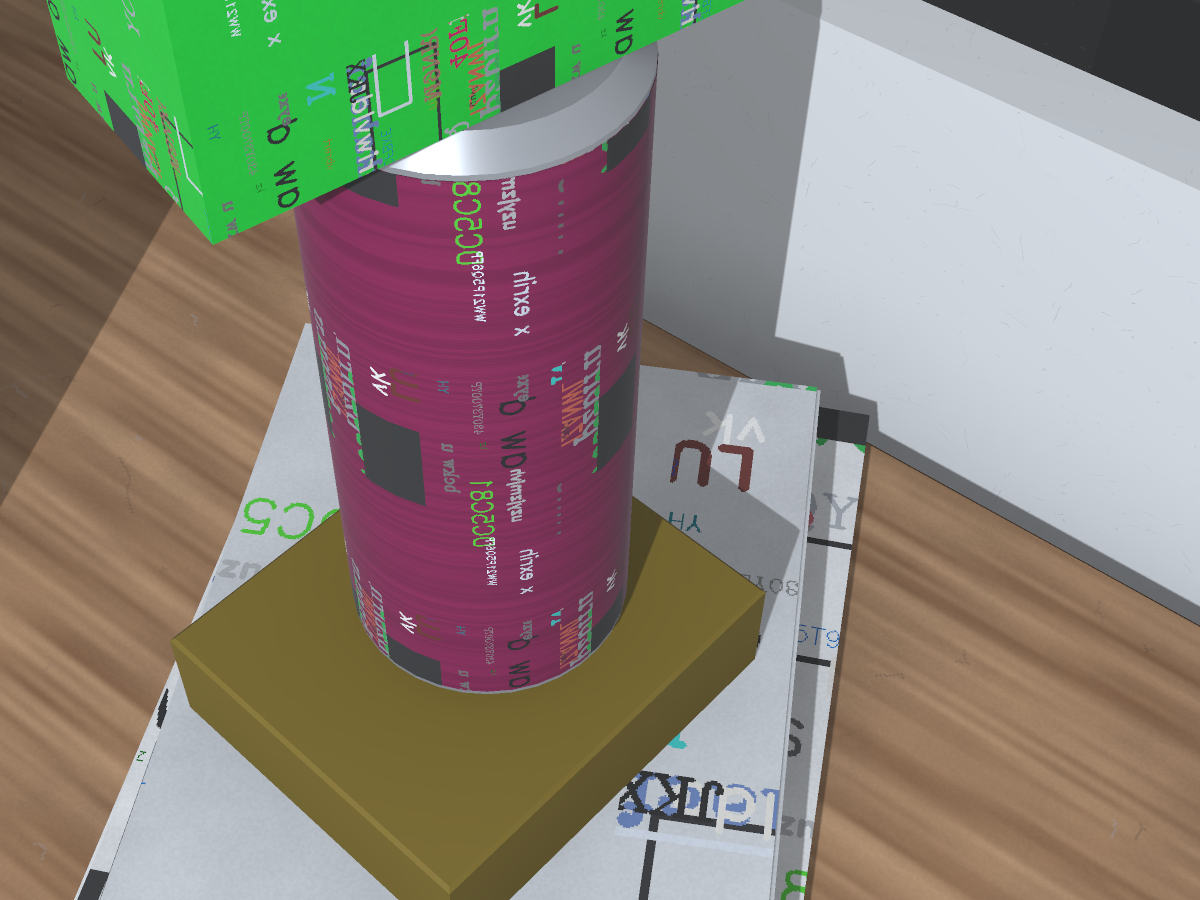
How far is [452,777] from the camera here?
0.31m

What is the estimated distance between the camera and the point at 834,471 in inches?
16.73

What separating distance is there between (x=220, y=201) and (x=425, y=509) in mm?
87

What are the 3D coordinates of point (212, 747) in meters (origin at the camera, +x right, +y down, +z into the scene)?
(-0.077, 0.059, 0.345)

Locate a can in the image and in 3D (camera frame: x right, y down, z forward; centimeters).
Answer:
(490, 380), at (-1.6, -1.0, 25.2)

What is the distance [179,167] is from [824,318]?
264mm

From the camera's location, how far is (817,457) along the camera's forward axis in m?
0.43

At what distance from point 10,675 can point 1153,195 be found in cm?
27.1

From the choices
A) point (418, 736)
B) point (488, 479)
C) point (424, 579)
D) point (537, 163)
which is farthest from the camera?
point (418, 736)

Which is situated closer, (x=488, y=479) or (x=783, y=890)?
(x=488, y=479)

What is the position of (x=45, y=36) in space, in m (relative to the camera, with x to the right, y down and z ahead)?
(-0.173, -0.129, 0.541)

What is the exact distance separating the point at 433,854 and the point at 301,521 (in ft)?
0.34

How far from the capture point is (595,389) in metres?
0.27

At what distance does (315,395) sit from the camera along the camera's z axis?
40.4 cm

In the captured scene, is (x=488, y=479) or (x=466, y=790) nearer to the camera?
(x=488, y=479)

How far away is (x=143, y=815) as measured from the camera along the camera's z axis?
335mm

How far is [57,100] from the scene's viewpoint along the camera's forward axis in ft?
1.71

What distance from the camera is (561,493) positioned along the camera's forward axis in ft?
0.92
